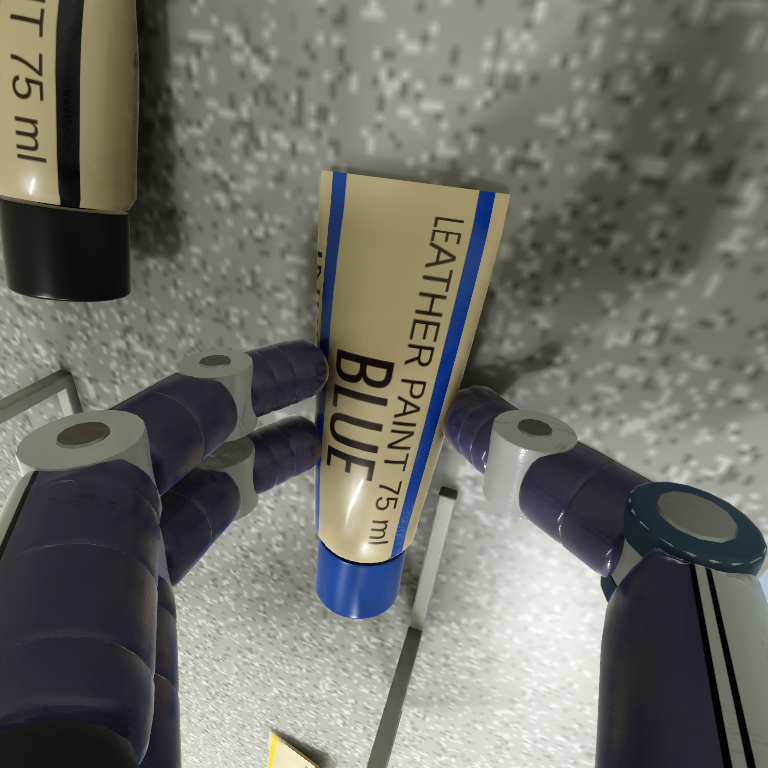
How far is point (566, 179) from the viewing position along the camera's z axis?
100 mm

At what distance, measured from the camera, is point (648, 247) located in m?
0.101

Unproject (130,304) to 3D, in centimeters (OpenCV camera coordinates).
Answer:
(-8.7, -2.7, 15.9)

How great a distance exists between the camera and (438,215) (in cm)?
10.8

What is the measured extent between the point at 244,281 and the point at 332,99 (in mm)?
56

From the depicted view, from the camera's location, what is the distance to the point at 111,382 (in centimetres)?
18.2

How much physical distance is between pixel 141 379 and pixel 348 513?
10.3 cm

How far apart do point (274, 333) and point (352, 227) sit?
1.86 inches

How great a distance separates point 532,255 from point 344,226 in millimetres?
46

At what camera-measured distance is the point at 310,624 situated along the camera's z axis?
0.222 meters

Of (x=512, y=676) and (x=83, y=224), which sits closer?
(x=83, y=224)

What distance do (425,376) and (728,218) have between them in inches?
2.80

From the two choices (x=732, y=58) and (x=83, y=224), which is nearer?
(x=732, y=58)

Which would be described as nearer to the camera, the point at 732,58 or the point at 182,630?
the point at 732,58

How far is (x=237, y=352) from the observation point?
0.109 m

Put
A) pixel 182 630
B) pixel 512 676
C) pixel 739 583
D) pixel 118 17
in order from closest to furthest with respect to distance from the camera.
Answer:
pixel 739 583, pixel 118 17, pixel 512 676, pixel 182 630

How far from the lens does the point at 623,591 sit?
69 mm

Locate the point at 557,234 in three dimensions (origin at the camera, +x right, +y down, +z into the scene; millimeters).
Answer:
(40, -34, 106)

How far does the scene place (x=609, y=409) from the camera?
122 millimetres

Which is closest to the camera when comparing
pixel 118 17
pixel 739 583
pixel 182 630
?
pixel 739 583

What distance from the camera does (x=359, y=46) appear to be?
0.101 meters

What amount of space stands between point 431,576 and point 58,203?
0.520ft

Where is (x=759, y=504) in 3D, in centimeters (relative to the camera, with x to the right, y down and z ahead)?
(9.9, 3.2, 12.2)
